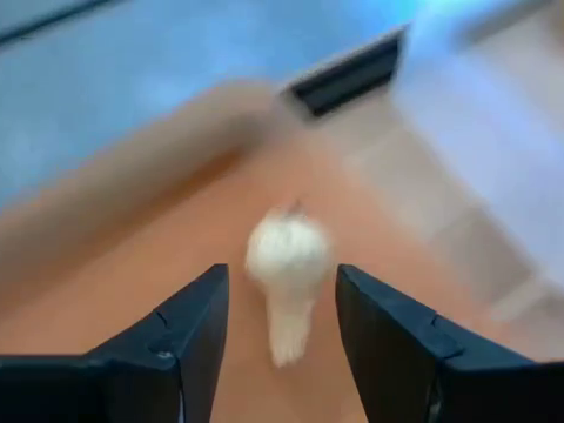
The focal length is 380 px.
closest to lens, point column 139, row 87 or the orange tray @ column 107, row 295: the orange tray @ column 107, row 295
less depth (point column 281, row 286 vs point column 123, row 48): point column 281, row 286
depth to the garlic bulb @ column 288, row 264: 17.4cm
point column 196, row 287 distance from lens: 8.4cm
depth reading for point column 315, row 180: 22.7cm
estimated depth of point column 487, row 263: 21.9cm
